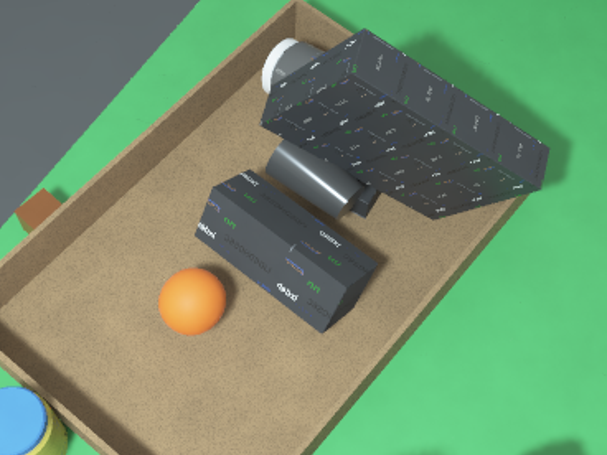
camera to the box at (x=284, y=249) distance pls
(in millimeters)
1004 millimeters

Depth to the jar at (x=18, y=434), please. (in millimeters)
884 millimeters

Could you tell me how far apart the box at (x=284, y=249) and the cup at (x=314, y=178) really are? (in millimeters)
102 millimeters

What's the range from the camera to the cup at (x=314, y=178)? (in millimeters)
1054 millimeters

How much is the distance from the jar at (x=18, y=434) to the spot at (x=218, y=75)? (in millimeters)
512 millimeters

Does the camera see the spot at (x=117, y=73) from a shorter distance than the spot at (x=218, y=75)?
No

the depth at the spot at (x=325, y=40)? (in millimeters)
1224 millimeters

